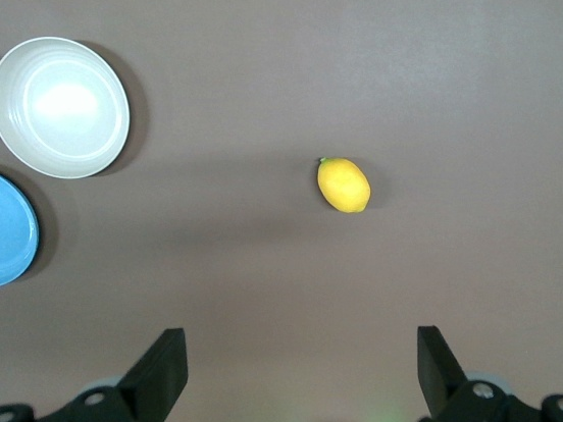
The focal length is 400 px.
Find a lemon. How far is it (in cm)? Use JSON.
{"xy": [343, 182], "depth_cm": 53.0}
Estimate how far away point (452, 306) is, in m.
0.632
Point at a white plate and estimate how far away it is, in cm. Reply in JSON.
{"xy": [64, 108], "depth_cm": 57.5}
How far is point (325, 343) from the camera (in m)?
0.652
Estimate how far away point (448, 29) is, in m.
0.543
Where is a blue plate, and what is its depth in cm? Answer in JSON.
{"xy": [18, 227], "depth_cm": 61.2}
